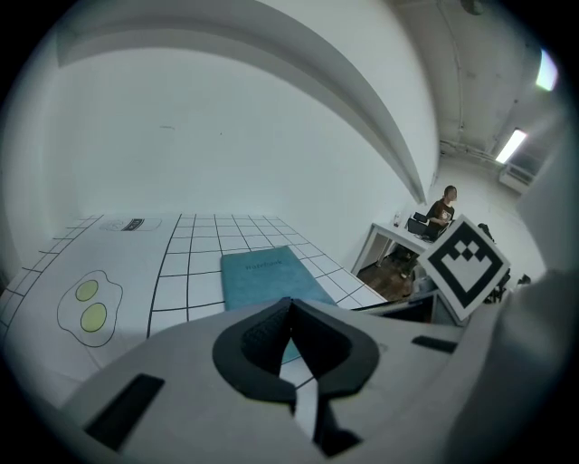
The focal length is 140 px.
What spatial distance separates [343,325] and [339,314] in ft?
0.04

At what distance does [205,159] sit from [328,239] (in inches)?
33.33

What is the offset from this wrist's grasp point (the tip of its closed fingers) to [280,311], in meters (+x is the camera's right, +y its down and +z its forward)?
(-0.015, 0.002, -0.024)

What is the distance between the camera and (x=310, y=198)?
691 mm

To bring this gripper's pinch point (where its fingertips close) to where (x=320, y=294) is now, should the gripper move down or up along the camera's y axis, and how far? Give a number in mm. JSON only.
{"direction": "down", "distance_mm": 42}

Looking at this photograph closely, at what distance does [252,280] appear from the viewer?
0.21 m

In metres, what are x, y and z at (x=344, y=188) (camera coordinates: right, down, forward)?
(0.341, -0.273, 0.799)

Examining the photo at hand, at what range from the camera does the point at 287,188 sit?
1.951 ft

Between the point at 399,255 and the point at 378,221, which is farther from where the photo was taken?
the point at 399,255

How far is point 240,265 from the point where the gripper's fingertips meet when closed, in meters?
0.16

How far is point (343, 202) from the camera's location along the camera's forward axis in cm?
85.6

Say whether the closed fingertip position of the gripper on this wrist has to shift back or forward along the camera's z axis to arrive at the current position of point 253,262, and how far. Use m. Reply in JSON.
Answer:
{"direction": "forward", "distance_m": 0.138}

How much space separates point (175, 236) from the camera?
0.923 ft

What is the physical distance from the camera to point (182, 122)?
0.29 meters

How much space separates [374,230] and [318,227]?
82.6 cm

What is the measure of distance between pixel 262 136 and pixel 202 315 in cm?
55.0

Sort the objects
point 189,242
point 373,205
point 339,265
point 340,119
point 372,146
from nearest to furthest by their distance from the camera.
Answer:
point 189,242
point 339,265
point 340,119
point 372,146
point 373,205

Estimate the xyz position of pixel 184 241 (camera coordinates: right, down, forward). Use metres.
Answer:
(-0.247, 0.023, 0.274)

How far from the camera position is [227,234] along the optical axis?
0.36 metres

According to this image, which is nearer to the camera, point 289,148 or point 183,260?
point 183,260

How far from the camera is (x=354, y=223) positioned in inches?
41.36

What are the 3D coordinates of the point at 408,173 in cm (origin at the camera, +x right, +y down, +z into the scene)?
(156.6, -76.6, 138.5)

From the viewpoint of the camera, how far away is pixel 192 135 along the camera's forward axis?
0.32 m

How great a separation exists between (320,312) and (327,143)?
732 mm

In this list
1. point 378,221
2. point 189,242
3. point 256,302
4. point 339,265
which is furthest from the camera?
point 378,221

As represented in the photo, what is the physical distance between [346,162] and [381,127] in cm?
43.6

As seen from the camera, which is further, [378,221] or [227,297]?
[378,221]
